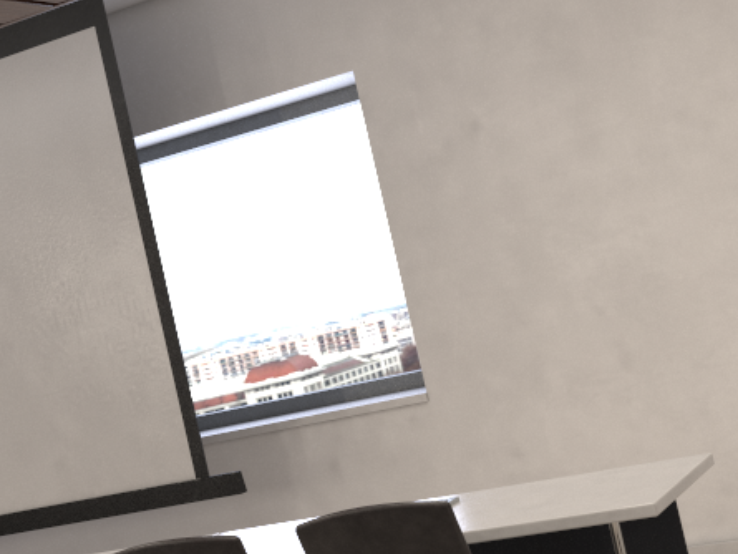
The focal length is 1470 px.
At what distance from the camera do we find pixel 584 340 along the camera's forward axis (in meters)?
5.98

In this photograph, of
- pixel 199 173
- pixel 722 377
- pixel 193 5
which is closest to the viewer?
pixel 722 377

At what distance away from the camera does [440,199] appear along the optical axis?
20.4ft

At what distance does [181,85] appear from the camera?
6.71 m

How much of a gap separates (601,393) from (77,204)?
2326mm

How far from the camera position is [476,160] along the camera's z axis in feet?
20.1

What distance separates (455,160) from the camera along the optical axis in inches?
242

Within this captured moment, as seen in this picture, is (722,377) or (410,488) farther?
(410,488)

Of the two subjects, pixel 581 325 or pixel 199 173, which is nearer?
pixel 581 325

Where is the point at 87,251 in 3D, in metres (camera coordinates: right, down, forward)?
(-1.19, -0.11, 6.23)

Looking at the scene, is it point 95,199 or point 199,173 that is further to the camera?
point 199,173

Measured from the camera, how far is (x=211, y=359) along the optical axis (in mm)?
7264

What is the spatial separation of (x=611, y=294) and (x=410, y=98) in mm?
1192

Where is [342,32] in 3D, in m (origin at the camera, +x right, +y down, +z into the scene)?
(-0.11, -1.06, 6.34)

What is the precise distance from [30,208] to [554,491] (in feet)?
11.0

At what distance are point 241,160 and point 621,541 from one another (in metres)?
3.92

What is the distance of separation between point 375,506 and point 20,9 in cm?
220

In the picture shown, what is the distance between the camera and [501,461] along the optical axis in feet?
20.3

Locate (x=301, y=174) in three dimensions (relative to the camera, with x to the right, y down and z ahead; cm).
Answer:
(-32, -48, 696)

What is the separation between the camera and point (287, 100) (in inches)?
266

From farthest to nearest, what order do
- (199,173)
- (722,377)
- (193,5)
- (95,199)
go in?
(199,173) → (193,5) → (95,199) → (722,377)

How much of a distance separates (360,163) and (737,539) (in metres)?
2.40

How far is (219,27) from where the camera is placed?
660 centimetres
